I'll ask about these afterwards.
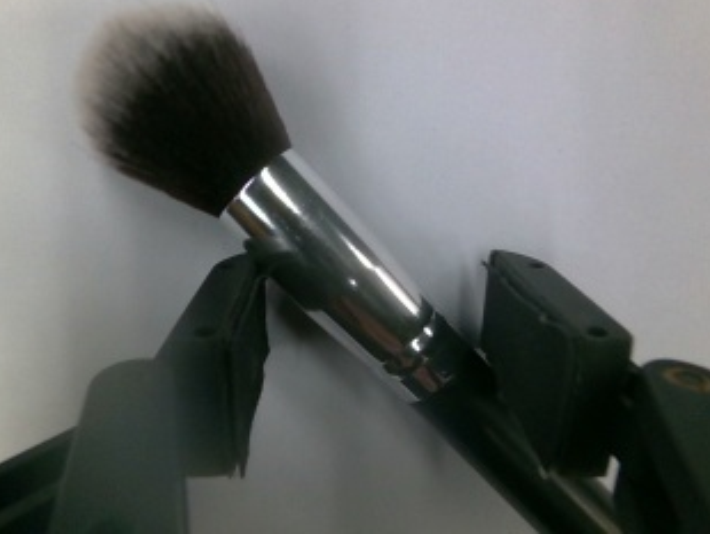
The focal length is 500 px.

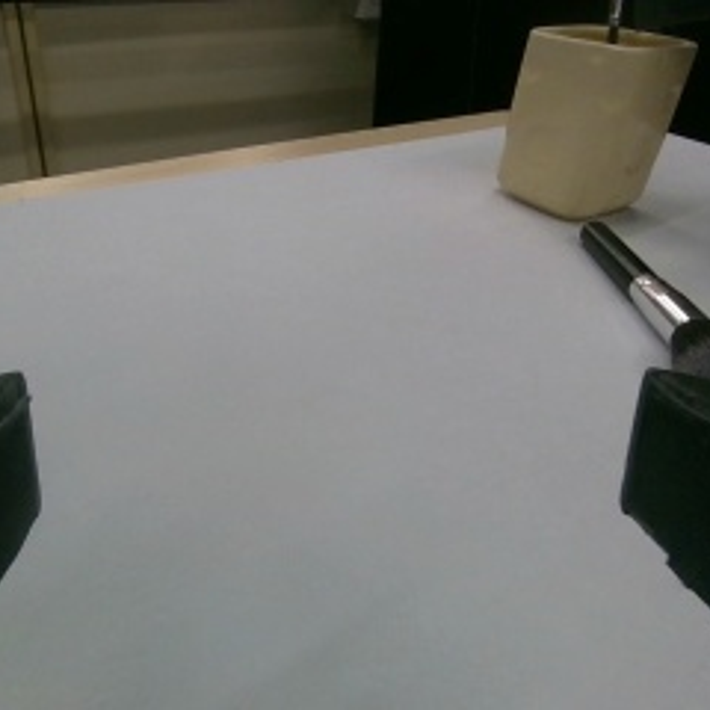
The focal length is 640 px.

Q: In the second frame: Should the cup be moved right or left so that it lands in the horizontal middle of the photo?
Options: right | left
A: left
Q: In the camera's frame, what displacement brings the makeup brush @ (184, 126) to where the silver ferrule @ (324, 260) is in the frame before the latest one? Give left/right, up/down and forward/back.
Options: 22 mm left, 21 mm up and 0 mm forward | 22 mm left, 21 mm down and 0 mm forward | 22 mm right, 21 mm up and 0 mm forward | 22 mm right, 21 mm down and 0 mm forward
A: 22 mm right, 21 mm down and 0 mm forward
